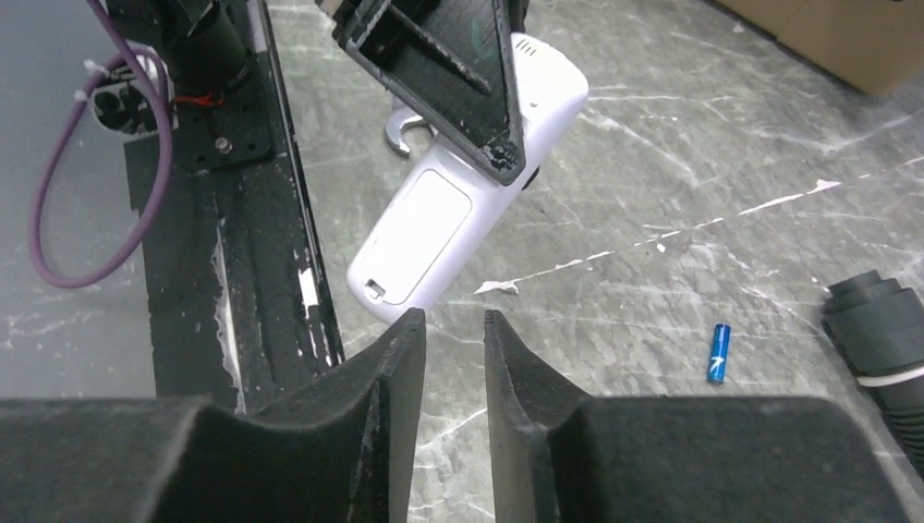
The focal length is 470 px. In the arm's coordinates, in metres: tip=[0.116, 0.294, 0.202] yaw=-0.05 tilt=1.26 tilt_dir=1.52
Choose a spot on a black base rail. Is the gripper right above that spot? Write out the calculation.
Black base rail: at (262, 218)
Spot straight below the gripper: (456, 393)
Gap right in the picture ≈ -0.155 m
Gap up in the picture ≈ 0.129 m
Picture right, in the arm's axes = (cos(yaw), sin(yaw)) = (cos(-0.05), sin(-0.05)) = (0.999, -0.050)
Picture up, in the arm's axes = (-sin(yaw), cos(yaw)) = (0.050, 0.999)
Move = gap right × picture right + gap up × picture up = -0.155 × (0.999, -0.050) + 0.129 × (0.050, 0.999) = (-0.148, 0.137) m
New position = tip + move = (0.116, 0.294) + (-0.148, 0.137) = (-0.032, 0.431) m
Length of the move = √((-0.148)² + 0.137²) = 0.202 m
Lined up (within 0.02 m)? 0.202 ≥ 0.02, so no
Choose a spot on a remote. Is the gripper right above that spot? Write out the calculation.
Remote: at (452, 223)
Spot straight below the gripper: (456, 393)
Gap right in the picture ≈ -0.002 m
Gap up in the picture ≈ 0.052 m
Picture right, in the arm's axes = (cos(yaw), sin(yaw)) = (cos(-0.05), sin(-0.05)) = (0.999, -0.050)
Picture up, in the arm's axes = (-sin(yaw), cos(yaw)) = (0.050, 0.999)
Move = gap right × picture right + gap up × picture up = -0.002 × (0.999, -0.050) + 0.052 × (0.050, 0.999) = (0.001, 0.052) m
New position = tip + move = (0.116, 0.294) + (0.001, 0.052) = (0.117, 0.346) m
Length of the move = √(0.001² + 0.052²) = 0.052 m
Lined up (within 0.02 m)? 0.052 ≥ 0.02, so no
